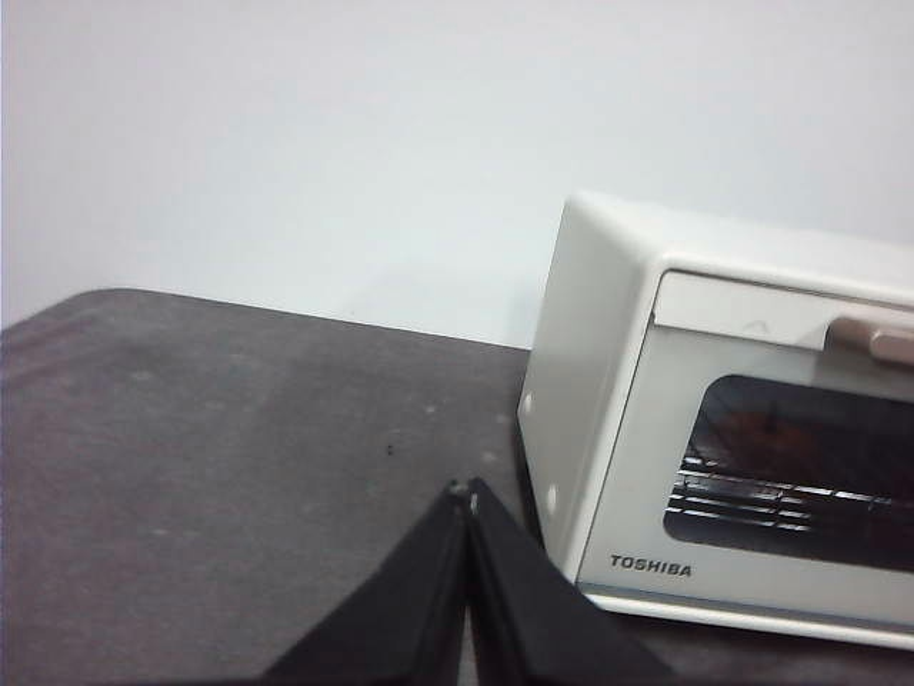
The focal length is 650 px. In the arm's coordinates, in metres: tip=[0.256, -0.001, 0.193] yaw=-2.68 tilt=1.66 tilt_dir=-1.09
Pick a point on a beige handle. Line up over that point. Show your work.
Beige handle: at (890, 343)
Going straight down, the gripper lands: below the picture
Gap right in the picture ≈ 0.160 m
Gap up in the picture ≈ 0.122 m
Picture right, in the arm's axes = (cos(yaw), sin(yaw)) = (cos(-2.68), sin(-2.68)) = (-0.895, -0.445)
Picture up, in the arm's axes = (-sin(yaw), cos(yaw)) = (0.445, -0.895)
Move = gap right * picture right + gap up * picture up = 0.160 * (-0.895, -0.445) + 0.122 * (0.445, -0.895) = (-0.089, -0.180) m
Target = tip + move = (0.256, -0.001) + (-0.089, -0.180) = (0.167, -0.181) m
Distance to move = sqrt((-0.089)^2 + (-0.180)^2) = 0.201 m
Lined up before moving (within 0.02 m)? 0.201 >= 0.02, so no
